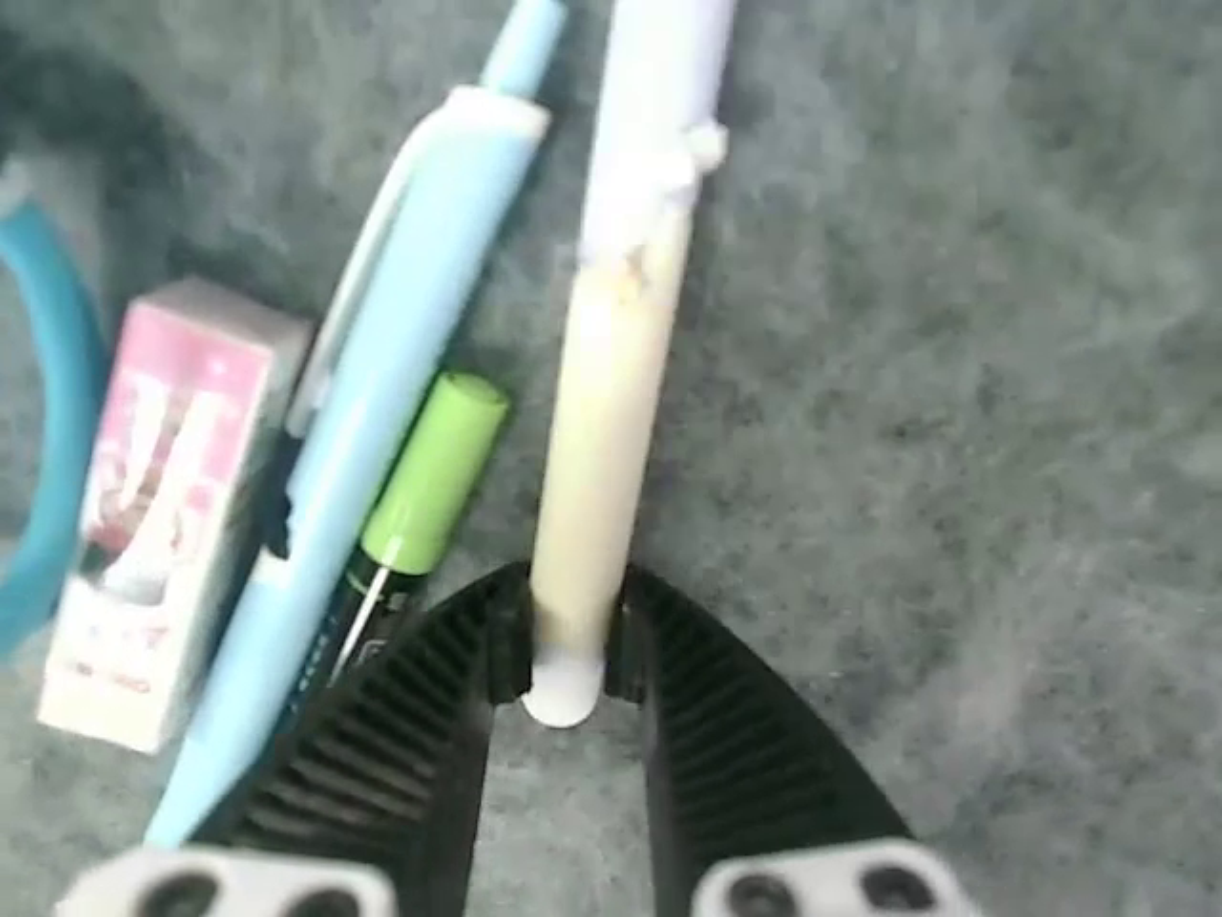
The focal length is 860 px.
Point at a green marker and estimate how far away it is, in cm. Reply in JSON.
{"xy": [411, 497], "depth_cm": 10.3}
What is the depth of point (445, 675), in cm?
10.0
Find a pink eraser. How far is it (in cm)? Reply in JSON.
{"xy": [144, 518], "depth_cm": 9.9}
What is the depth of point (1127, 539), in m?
0.11
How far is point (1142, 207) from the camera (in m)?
0.10
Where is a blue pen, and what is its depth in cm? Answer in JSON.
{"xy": [365, 383], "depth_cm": 10.1}
